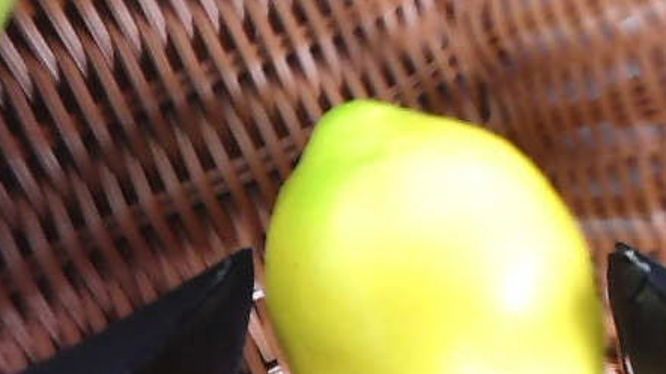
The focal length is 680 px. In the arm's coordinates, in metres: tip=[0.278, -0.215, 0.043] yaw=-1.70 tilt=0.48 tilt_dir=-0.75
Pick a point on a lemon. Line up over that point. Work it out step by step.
Lemon: pixel (438, 298)
Spot straight below the gripper: (433, 269)
Error right in the image ≈ -0.007 m
Error up in the image ≈ 0.001 m
Image right, in the arm's axes = (cos(yaw), sin(yaw)) = (cos(-1.70), sin(-1.70)) = (-0.129, -0.992)
Image up, in the arm's axes = (-sin(yaw), cos(yaw)) = (0.992, -0.129)
Move = error right × image right + error up × image up = -0.007 × (-0.129, -0.992) + 0.001 × (0.992, -0.129) = (0.002, 0.007) m
Goal = tip + move = (0.278, -0.215) + (0.002, 0.007) = (0.280, -0.208) m
Distance to move = √(0.002² + 0.007²) = 0.007 m
Already lined up (within 0.02 m)? 0.007 < 0.02, so yes
